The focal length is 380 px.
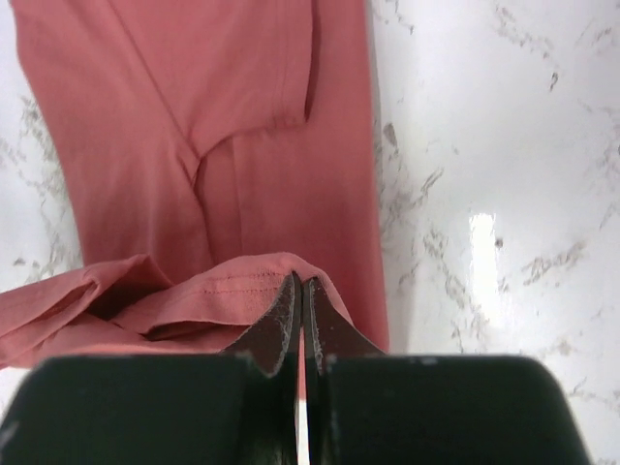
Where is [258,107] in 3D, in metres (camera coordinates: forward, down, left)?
(0.246, -0.082, 0.033)

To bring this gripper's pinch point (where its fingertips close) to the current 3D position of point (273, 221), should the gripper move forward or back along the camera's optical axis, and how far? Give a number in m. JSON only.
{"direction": "forward", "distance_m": 0.114}

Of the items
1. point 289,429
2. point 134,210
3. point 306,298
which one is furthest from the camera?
point 134,210

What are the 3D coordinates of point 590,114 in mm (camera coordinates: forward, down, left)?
(208, -66, -157)

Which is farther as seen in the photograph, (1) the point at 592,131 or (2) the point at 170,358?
(1) the point at 592,131

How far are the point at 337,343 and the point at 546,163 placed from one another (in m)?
0.199

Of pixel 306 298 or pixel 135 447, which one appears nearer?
pixel 135 447

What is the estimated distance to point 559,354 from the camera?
0.234m

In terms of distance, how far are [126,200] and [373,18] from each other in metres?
0.218

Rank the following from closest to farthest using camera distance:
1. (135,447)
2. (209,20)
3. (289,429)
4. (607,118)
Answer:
1. (135,447)
2. (289,429)
3. (607,118)
4. (209,20)

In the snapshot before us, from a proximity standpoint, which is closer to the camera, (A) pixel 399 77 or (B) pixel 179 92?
(A) pixel 399 77

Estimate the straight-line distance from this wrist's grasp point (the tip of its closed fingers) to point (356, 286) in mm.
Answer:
107

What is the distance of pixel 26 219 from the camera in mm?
344

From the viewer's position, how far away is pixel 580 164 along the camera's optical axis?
0.213 metres

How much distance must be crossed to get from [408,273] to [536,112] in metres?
0.121

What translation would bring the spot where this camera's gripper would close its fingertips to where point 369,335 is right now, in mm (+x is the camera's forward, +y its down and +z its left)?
(101, 47, -42)

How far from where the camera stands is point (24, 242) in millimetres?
350

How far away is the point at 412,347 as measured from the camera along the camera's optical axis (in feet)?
0.855

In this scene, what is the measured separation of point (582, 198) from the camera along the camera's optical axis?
216mm

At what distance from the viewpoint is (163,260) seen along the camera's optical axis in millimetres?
281

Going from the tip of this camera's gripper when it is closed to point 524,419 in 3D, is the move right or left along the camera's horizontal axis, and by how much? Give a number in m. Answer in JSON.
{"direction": "right", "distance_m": 0.020}

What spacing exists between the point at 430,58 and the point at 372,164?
2.80 inches

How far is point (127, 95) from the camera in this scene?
0.277m

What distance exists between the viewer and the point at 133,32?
0.267 m

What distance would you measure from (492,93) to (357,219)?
108 millimetres

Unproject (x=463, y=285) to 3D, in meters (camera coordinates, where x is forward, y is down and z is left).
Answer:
(0.244, 0.033, -0.100)

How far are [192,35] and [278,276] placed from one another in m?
0.188
